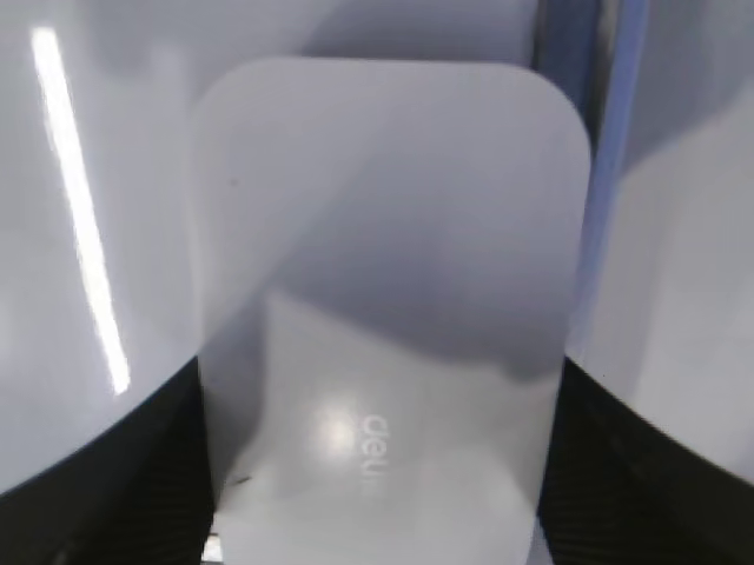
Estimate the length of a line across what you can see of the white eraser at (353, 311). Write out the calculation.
Actual size ~ 5.7 cm
Endpoints: (216, 311), (569, 311)
Apparent size = 569 - 216 = 353 px
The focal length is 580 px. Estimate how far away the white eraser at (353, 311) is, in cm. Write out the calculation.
Distance from the camera = focal length * actual size / apparent size = 580 * 5.7 / 353 = 9.4 cm
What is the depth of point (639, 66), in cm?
12.4
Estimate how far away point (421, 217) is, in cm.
8.9
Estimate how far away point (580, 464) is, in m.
0.09
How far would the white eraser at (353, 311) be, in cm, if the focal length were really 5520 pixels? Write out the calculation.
Distance from the camera = focal length * actual size / apparent size = 5520 * 5.7 / 353 = 89.1 cm
